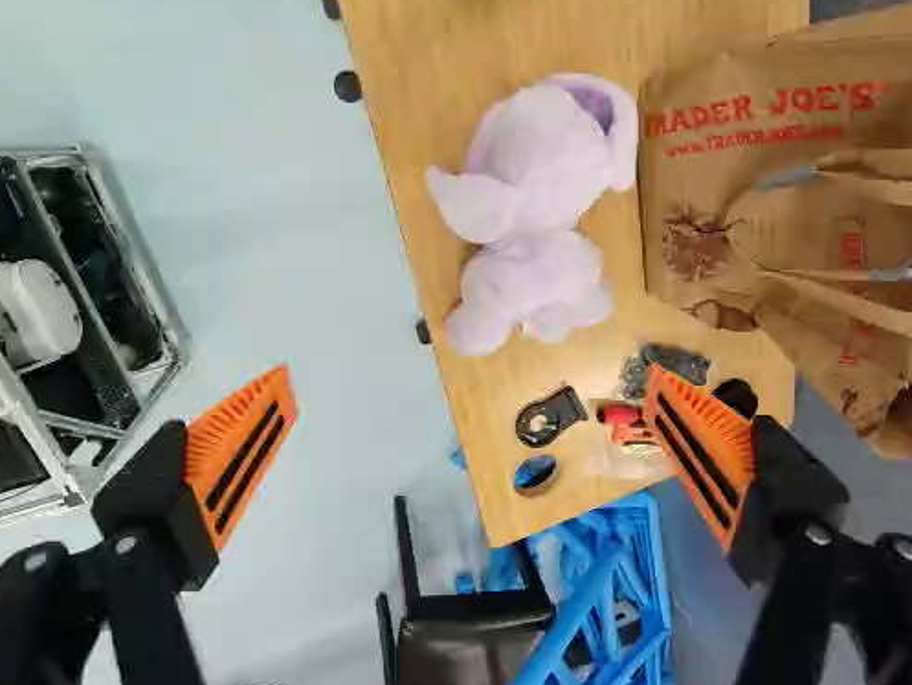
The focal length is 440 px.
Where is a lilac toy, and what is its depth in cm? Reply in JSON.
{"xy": [540, 204], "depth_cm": 38.0}
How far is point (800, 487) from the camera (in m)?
0.088
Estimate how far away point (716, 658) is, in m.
1.386
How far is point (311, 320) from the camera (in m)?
1.156
